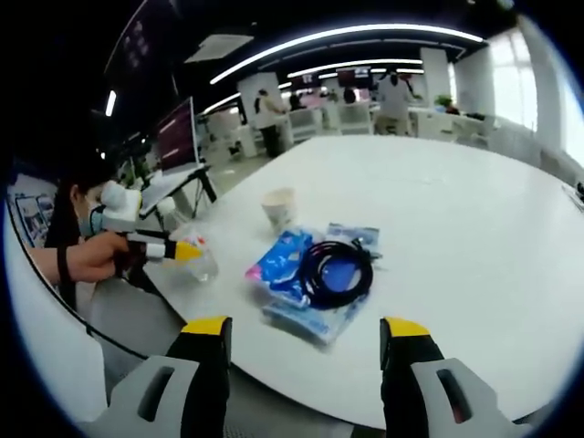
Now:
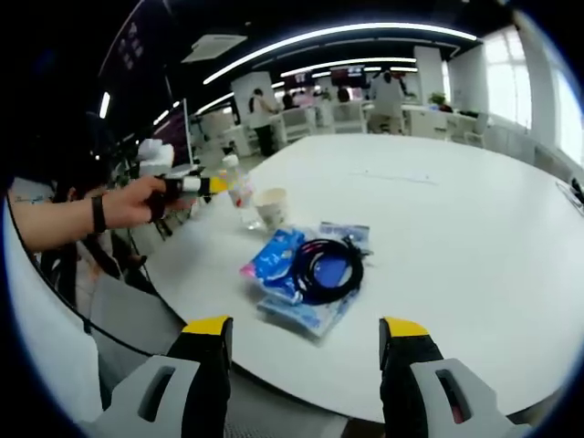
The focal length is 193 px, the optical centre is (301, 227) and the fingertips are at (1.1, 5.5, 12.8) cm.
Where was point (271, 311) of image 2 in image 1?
[277, 316]
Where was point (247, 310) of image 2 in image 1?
[253, 314]
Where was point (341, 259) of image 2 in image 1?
[350, 262]
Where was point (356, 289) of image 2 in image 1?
[365, 293]
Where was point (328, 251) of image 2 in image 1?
[337, 254]
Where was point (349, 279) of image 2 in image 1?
[358, 283]
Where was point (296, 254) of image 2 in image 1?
[303, 256]
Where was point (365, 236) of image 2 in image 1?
[374, 239]
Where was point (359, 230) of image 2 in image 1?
[369, 232]
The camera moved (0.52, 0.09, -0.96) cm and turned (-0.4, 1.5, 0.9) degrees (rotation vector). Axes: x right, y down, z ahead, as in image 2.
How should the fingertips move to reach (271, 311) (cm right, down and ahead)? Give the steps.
Same point in image 1: (277, 316)
Lens distortion: small
Without the rotation = (277, 316) rotated by (0.4, -1.5, -0.9) degrees = (273, 315)
Parallax in y = 315 − 311 = 4 px, too small to triangulate
Depth by eye ≈ 24.3 cm
Right of the camera ≈ -4.0 cm
Down from the camera ≈ 11.6 cm
From the fingertips = (right, down, depth) − fingertips = (-4.0, 11.6, 24.3) − (1.1, 5.5, 12.8) = (-5.1, 6.1, 11.5) cm
Between the fingers? no
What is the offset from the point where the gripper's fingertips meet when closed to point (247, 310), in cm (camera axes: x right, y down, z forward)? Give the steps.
Same point in image 1: (253, 314)
Lens distortion: small
Without the rotation = (253, 314) rotated by (0.4, -1.5, -0.9) degrees = (249, 314)
Parallax in y = 314 − 310 = 4 px, too small to triangulate
Depth by eye ≈ 28.0 cm
Right of the camera ≈ -8.5 cm
Down from the camera ≈ 13.4 cm
From the fingertips = (right, down, depth) − fingertips = (-8.5, 13.4, 28.0) − (1.1, 5.5, 12.8) = (-9.6, 7.9, 15.2) cm
Between the fingers? no
